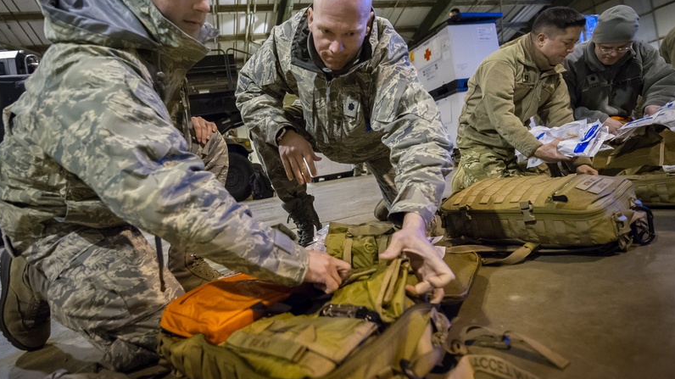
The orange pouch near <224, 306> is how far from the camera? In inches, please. About 33.4 in.
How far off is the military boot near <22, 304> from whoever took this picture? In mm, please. The camera is 1119 mm from the military boot near <22, 304>.
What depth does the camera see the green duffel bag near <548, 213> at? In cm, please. Its depth is about 126.6 cm.
